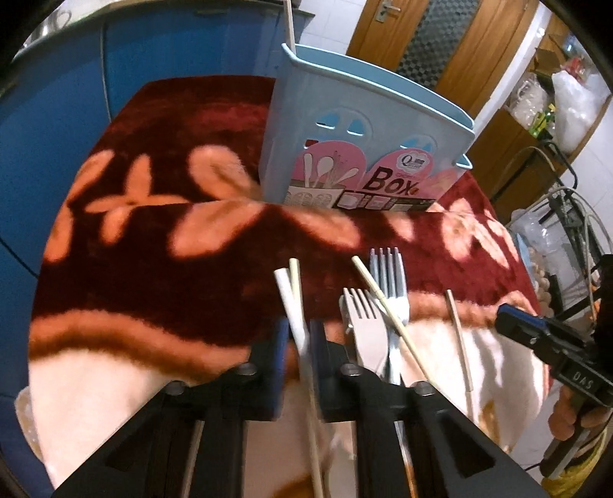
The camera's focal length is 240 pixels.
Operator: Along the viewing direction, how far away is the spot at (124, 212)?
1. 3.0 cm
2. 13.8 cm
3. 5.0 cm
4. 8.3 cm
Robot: 2
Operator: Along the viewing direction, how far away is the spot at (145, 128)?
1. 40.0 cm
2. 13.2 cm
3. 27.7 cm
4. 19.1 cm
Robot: 4
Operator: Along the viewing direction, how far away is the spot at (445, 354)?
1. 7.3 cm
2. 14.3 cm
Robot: 2
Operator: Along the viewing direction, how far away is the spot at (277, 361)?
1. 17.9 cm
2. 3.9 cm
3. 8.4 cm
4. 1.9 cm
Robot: 3
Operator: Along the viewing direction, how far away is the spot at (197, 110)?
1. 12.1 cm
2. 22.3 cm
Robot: 2
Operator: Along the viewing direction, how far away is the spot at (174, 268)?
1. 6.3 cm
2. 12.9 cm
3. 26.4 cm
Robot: 2
